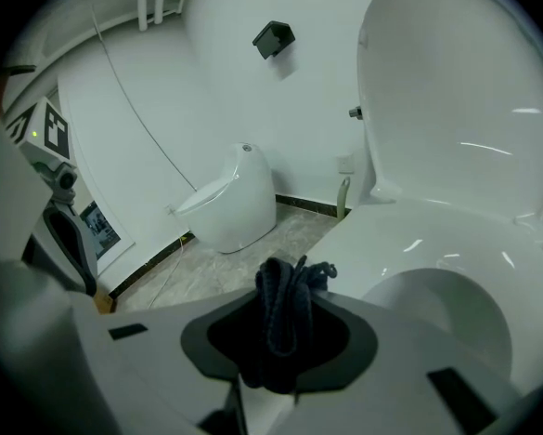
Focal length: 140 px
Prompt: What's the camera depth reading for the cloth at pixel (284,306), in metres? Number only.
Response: 0.085

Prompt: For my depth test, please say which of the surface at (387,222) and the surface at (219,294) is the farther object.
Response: surface at (219,294)

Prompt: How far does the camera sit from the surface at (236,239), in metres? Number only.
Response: 0.893

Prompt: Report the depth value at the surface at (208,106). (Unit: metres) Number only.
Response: 1.177

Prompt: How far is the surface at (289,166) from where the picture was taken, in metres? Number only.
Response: 0.962

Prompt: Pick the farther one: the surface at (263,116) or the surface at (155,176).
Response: surface at (155,176)

